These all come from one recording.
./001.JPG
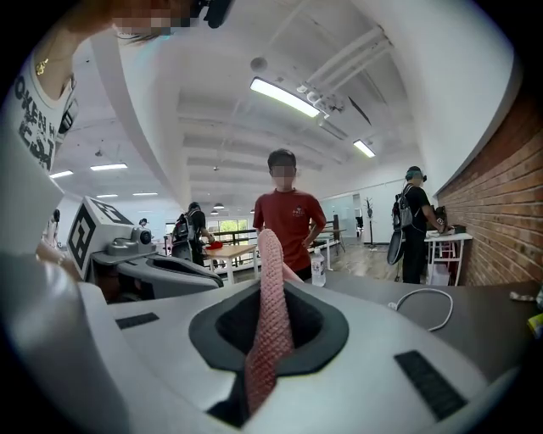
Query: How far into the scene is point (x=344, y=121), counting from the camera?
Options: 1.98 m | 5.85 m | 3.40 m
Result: 1.98 m
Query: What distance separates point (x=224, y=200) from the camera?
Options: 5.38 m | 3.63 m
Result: 5.38 m
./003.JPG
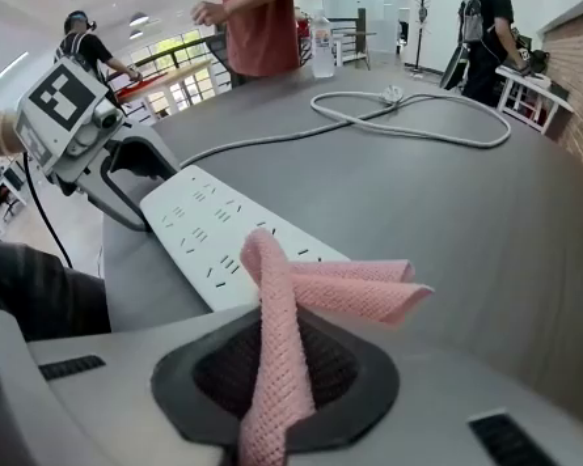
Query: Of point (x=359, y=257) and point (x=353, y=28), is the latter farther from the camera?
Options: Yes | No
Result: Yes
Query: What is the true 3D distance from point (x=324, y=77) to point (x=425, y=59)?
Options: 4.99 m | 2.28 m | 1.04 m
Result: 4.99 m
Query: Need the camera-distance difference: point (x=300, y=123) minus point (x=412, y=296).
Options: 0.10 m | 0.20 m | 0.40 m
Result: 0.20 m
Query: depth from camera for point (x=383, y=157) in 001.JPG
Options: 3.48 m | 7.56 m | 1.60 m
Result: 3.48 m
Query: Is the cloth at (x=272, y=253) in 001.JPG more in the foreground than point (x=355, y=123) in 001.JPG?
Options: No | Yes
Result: Yes
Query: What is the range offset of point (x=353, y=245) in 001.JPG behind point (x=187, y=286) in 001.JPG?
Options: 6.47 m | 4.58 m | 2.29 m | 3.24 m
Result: 4.58 m
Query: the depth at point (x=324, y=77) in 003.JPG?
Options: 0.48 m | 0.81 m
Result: 0.48 m
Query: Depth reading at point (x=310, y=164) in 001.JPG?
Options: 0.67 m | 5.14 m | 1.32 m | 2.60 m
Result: 5.14 m
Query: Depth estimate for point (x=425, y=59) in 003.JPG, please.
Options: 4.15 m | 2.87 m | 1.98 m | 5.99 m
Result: 2.87 m
